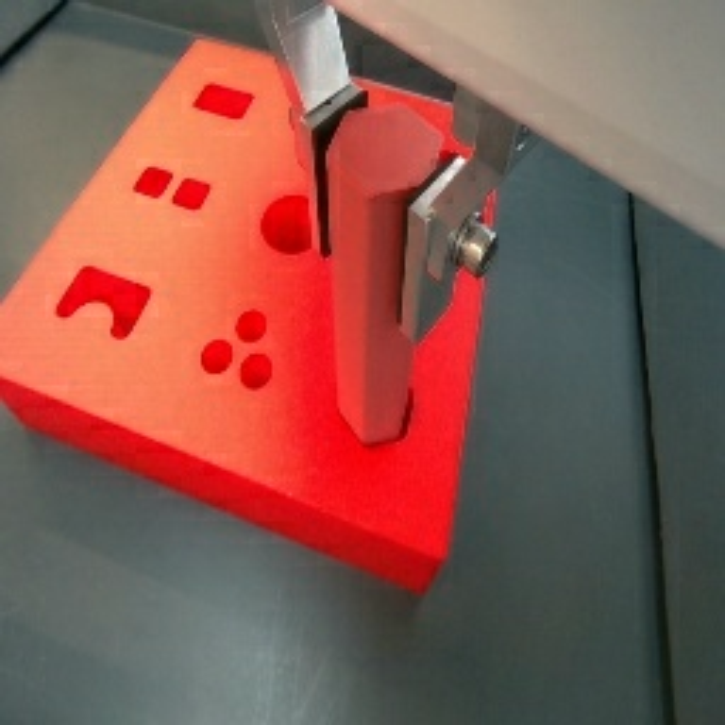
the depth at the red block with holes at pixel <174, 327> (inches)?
8.6
